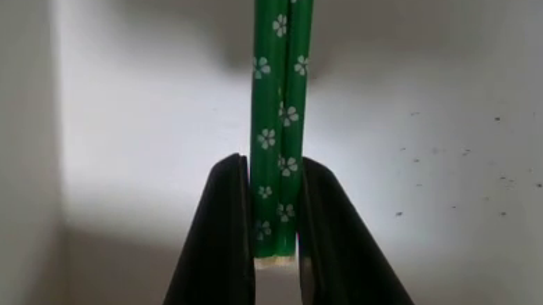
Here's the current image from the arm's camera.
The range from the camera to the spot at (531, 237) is 17 cm.
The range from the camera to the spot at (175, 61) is 15 cm.
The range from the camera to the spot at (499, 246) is 17 cm.
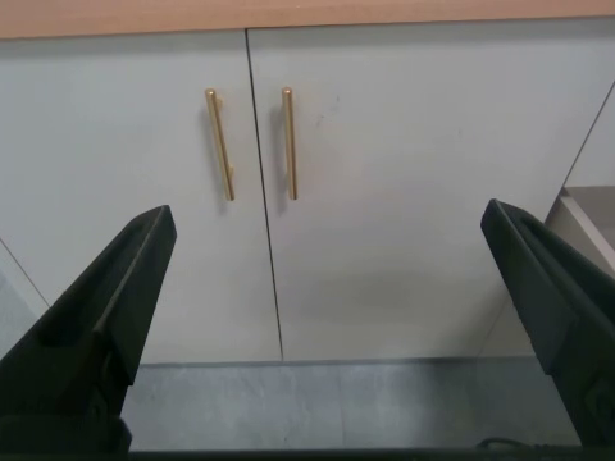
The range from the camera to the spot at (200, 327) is 73 cm.
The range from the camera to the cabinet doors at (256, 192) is 53 cm.
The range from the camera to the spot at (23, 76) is 42 cm.
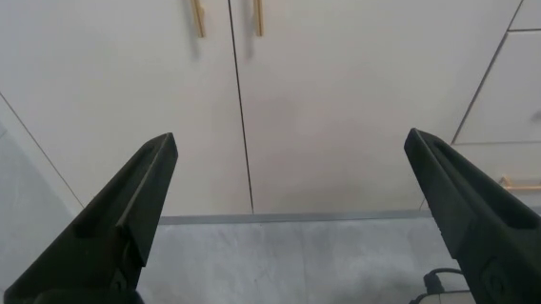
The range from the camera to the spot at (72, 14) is 41 cm.
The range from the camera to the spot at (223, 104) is 51 cm.
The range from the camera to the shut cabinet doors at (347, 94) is 51 cm.
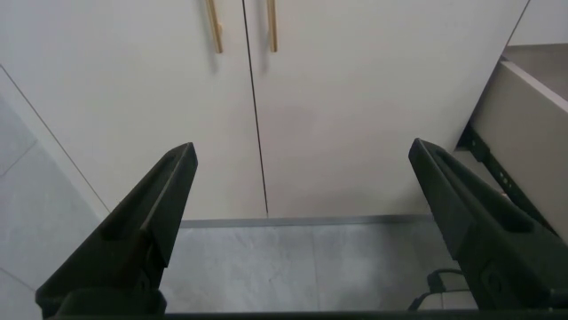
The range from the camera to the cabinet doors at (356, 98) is 49 cm.
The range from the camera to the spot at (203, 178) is 61 cm.
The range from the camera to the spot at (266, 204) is 68 cm.
